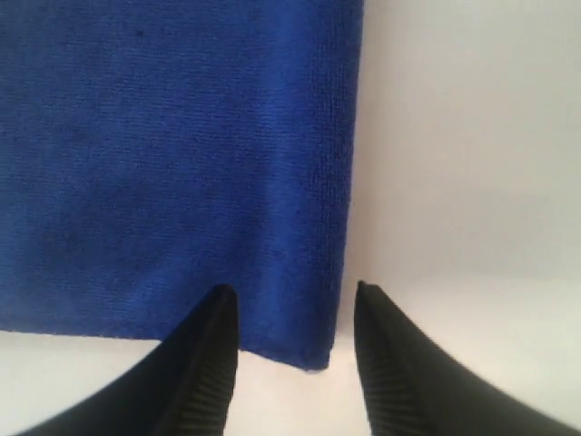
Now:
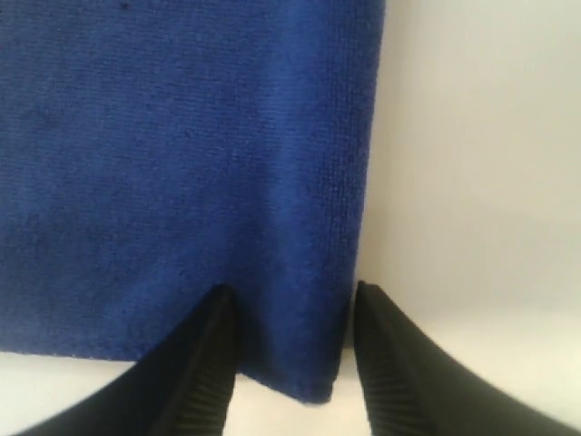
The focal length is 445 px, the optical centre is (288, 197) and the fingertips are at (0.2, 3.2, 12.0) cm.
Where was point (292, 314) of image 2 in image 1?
[291, 293]
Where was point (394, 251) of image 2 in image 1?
[383, 227]
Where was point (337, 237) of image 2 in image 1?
[327, 223]
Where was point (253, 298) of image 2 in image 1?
[256, 281]
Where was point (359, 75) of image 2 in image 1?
[340, 84]
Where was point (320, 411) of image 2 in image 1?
[321, 376]
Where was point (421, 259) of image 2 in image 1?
[408, 233]
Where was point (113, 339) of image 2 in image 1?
[135, 320]
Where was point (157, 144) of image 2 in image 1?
[170, 150]
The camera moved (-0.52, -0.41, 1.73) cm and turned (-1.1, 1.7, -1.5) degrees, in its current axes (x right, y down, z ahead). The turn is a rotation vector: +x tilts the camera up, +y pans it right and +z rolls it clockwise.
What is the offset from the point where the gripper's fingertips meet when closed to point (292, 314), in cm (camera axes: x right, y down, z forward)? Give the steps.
Match in image 1: (291, 293)
Lens distortion: small
With the camera's turn undone = (291, 293) rotated by (1.1, -1.7, 1.5) degrees = (275, 284)
Parallax in y = 284 - 314 = -30 px
Pixels from centre = 284 - 197 = 87 px
Depth = (focal length * move down - pixels from centre * move ahead) / parallax = (445 * (-0.41) - 87 * 1.73) / (-30) = (-182.45 - 150.51) / (-30) = -332.96 / (-30) = 11.1 cm
Right of the camera = (x - centre x) * depth / focal length = (292 - 288) * 11.1 / 445 = 0.1 cm
Down from the camera = (y - centre y) * depth / focal length = (314 - 197) * 11.1 / 445 = 2.9 cm
From the fingertips = (right, down, depth) - fingertips = (0.1, 2.9, 11.1) - (0.2, 3.2, 12.0) = (-0.1, -0.3, -0.9) cm
Between the fingers? yes
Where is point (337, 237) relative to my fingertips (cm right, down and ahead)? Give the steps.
Match in image 1: (327, 223)
Lens distortion: small
With the camera's turn undone = (327, 223) rotated by (1.1, -1.7, 1.5) degrees = (313, 215)
Parallax in x = 313 - 337 = -24 px
Pixels from centre = 313 - 288 = 25 px
Depth = (focal length * move right - pixels from centre * move ahead) / parallax = (445 * (-0.52) - 25 * 1.73) / (-24) = (-231.4 - 43.25) / (-24) = -274.65 / (-24) = 11.4 cm
Right of the camera = (x - centre x) * depth / focal length = (337 - 288) * 11.4 / 445 = 1.3 cm
Down from the camera = (y - centre y) * depth / focal length = (237 - 197) * 11.4 / 445 = 1.0 cm
From the fingertips = (right, down, depth) - fingertips = (1.3, 1.0, 11.4) - (0.2, 3.2, 12.0) = (1.1, -2.2, -0.6) cm
Between the fingers? no
